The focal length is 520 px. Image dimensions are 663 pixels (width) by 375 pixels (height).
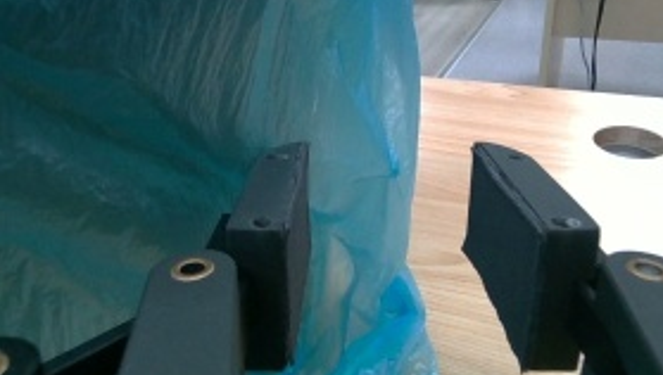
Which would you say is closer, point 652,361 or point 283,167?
point 652,361

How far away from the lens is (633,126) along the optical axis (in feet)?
1.26

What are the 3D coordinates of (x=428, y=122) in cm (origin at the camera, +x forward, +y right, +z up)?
(42.8, 8.2, 5.5)

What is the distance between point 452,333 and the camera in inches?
9.79

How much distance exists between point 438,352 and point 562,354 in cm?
16.7

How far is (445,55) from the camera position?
7.605ft

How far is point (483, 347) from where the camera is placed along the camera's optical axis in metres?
0.24

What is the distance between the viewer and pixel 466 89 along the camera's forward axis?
1.551 ft

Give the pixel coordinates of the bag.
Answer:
(84, 107)

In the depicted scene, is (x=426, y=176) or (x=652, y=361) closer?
(x=652, y=361)

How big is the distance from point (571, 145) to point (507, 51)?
6.889ft

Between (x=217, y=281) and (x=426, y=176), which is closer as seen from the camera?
(x=217, y=281)

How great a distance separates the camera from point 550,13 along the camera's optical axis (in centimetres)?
146.9

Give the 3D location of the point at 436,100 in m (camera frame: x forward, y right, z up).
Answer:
(0.461, 0.095, 0.079)

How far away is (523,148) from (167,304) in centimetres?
35.4

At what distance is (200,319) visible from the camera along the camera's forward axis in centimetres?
6.3

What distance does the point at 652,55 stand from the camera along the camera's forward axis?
2130 mm
